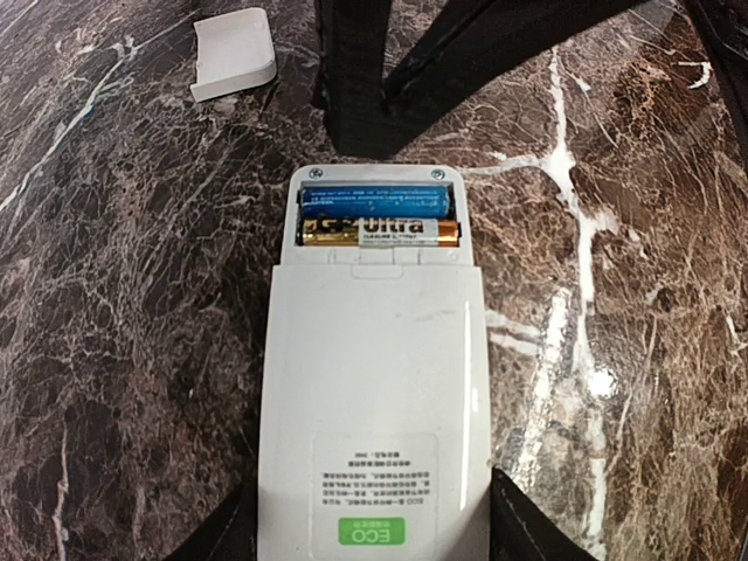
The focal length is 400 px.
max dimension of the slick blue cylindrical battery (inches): 1.7
